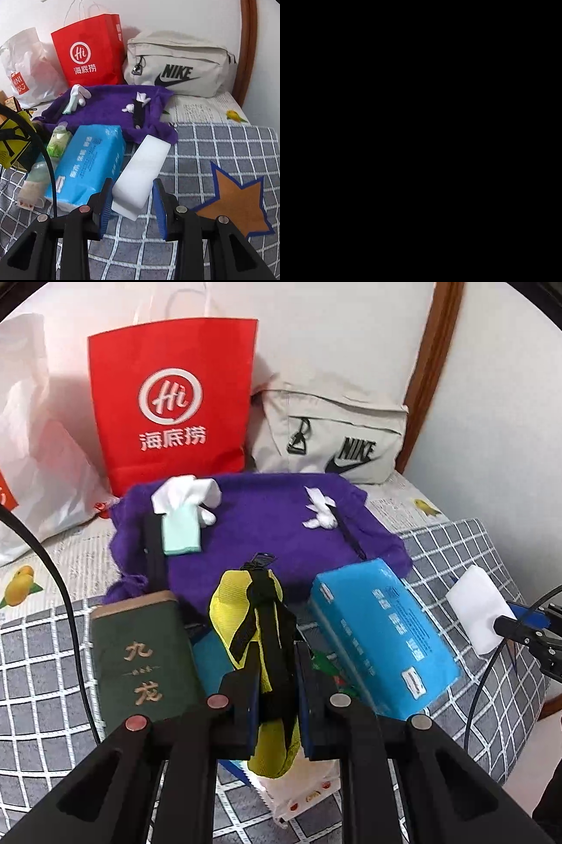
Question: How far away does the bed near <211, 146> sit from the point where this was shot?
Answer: 26.6 cm

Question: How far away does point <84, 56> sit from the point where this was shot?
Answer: 39.2 cm

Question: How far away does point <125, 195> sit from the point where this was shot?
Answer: 10.5 cm

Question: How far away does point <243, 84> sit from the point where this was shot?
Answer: 47.4 cm

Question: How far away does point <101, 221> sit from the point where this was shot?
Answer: 6.9 cm

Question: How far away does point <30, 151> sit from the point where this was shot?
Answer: 25.9 cm

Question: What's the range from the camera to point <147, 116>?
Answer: 33.7 cm

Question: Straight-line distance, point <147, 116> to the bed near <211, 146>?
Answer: 16.2 cm

